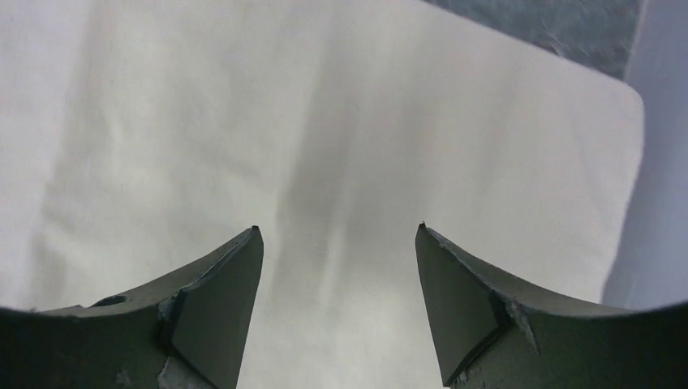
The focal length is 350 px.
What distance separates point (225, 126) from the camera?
About 6.6 inches.

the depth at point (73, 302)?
About 6.4 inches.

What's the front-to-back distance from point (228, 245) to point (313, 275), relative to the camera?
About 2.5 inches.

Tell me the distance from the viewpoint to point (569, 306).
About 2.6 inches.

